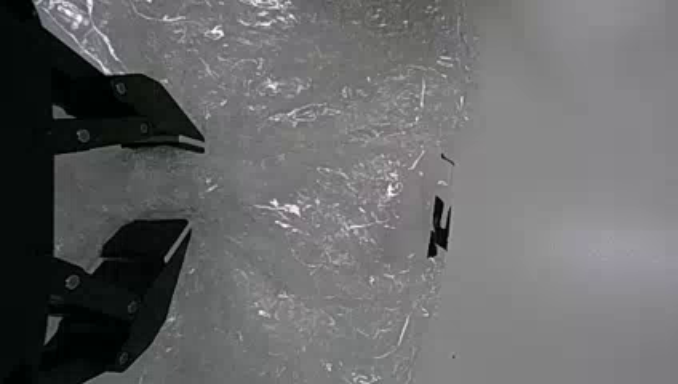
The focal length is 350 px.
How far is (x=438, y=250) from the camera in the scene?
0.192 metres

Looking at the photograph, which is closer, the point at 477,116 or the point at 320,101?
the point at 320,101

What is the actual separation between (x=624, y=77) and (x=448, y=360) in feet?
0.863

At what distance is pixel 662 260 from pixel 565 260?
0.084 m

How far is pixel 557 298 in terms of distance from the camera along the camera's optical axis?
0.209 metres

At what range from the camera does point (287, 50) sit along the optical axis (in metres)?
0.175

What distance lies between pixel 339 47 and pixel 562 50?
0.189 metres

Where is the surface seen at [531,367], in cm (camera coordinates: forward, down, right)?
(19.4, 9.9, 10.6)

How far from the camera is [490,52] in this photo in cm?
24.2

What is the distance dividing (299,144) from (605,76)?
255 millimetres

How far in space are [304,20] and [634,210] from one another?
0.255 m

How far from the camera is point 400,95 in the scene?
19.4 cm

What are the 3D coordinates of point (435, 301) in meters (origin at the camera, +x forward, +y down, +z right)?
(0.184, 0.059, 0.049)

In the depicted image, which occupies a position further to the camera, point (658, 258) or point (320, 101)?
point (658, 258)

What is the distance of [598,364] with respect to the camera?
0.674 ft

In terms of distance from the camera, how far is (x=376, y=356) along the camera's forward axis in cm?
16.1

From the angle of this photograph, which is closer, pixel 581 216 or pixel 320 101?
pixel 320 101

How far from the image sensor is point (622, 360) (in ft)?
0.691

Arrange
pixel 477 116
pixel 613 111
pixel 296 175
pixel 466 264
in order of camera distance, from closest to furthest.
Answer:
1. pixel 296 175
2. pixel 466 264
3. pixel 477 116
4. pixel 613 111

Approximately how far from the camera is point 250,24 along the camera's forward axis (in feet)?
0.558

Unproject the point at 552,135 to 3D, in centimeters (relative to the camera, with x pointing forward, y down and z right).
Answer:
(24.0, -3.9, 14.5)

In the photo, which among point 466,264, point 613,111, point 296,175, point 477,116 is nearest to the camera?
point 296,175

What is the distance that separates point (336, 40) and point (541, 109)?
0.156m
